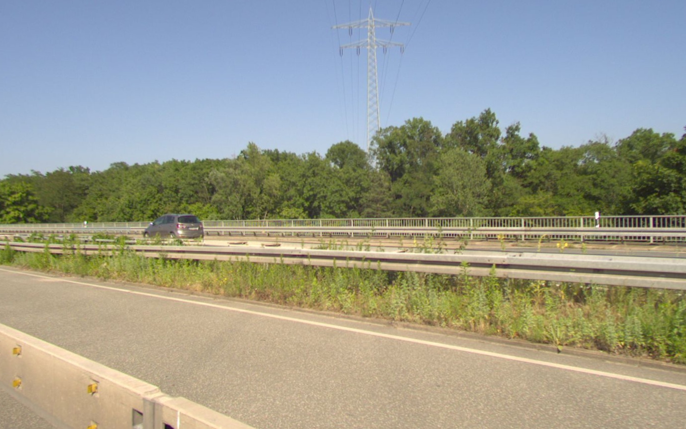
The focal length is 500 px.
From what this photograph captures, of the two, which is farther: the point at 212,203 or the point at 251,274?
the point at 212,203

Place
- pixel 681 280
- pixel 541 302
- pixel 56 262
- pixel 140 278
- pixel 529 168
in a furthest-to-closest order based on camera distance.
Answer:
pixel 529 168 → pixel 56 262 → pixel 140 278 → pixel 541 302 → pixel 681 280

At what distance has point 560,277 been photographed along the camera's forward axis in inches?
257

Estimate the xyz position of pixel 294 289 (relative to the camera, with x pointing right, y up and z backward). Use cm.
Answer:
(-98, -146, -1001)

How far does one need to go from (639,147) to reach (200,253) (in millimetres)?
74086

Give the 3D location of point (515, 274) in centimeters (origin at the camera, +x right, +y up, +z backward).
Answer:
(242, -82, -703)

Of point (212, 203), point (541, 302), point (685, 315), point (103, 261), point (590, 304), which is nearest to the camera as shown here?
point (685, 315)

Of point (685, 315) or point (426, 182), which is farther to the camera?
point (426, 182)

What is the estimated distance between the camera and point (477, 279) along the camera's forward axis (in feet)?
23.2

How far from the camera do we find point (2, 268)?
18378 millimetres

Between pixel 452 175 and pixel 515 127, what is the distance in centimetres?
1908

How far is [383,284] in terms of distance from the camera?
8.33 meters

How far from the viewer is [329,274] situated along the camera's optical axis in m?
8.97

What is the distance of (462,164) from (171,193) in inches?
1752

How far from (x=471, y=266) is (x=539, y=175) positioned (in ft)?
237

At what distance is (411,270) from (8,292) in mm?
10002

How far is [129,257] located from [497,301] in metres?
9.85

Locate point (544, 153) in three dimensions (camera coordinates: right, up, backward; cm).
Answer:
(3170, 941, -7908)

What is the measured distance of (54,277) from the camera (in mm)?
14921

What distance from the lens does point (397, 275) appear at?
8.24 m

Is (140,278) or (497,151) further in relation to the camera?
(497,151)

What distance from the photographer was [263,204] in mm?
68501

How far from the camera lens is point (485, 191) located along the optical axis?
66.7 metres
